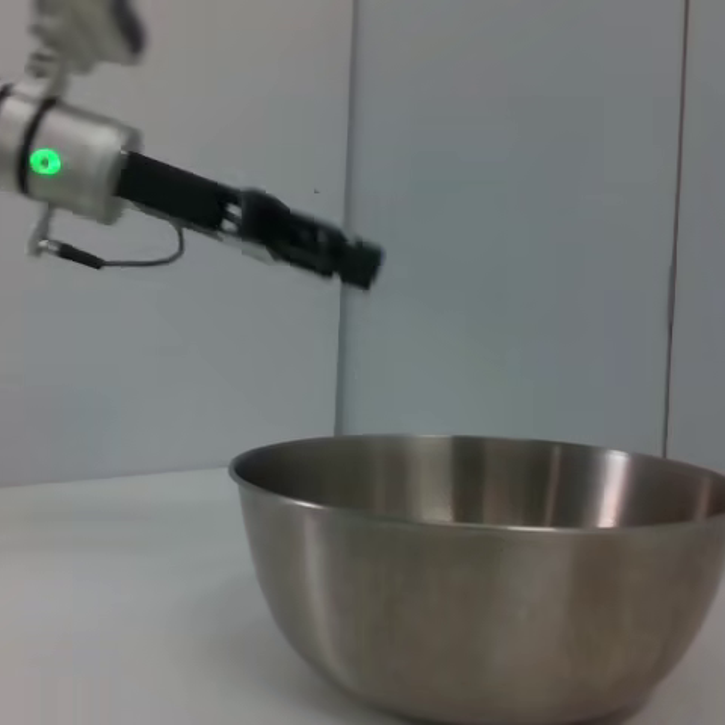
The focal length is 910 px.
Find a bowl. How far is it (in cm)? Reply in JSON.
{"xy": [488, 589], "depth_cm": 33.0}
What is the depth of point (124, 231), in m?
0.839
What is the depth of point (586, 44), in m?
0.751
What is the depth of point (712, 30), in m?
0.674
